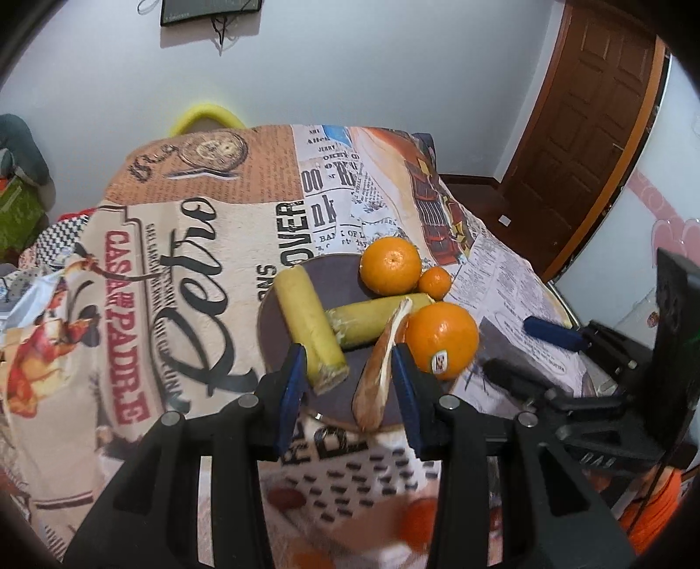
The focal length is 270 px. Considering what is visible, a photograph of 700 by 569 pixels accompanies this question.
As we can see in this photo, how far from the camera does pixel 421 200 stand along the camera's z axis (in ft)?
1.37

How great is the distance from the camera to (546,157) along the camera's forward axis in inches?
55.37

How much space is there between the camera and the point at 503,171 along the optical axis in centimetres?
181.6

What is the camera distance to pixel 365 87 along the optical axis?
106.3 centimetres

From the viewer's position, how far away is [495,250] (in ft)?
1.24

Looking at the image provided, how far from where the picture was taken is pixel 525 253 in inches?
56.71

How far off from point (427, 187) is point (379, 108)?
104.2cm

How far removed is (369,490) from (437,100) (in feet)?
5.53

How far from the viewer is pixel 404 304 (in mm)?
210

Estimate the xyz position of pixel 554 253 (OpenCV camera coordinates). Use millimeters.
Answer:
(1465, -204, 1520)

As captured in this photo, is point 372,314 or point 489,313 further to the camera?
point 489,313

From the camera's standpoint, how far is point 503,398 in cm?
22.8

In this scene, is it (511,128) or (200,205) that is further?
(511,128)

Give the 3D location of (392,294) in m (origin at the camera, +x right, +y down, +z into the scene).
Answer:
(0.042, 0.012, 0.269)

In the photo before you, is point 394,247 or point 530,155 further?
point 530,155

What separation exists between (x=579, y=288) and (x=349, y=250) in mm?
1279

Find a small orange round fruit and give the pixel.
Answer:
(415, 522)

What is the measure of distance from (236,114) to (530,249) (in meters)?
1.85

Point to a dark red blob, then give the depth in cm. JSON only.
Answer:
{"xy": [286, 499], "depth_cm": 13.8}
